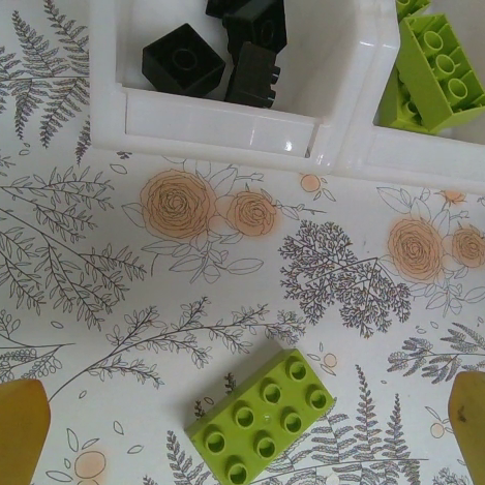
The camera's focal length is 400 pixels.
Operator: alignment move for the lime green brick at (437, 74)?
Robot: 10.9cm to the right, then 6.2cm up
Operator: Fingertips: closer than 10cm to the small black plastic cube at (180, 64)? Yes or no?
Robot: No
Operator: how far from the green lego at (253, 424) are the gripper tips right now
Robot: 9.5cm
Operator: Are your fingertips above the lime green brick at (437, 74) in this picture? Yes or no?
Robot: No
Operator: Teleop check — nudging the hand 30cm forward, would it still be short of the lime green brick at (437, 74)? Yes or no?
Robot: No
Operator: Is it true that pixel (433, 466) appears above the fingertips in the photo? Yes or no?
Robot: No
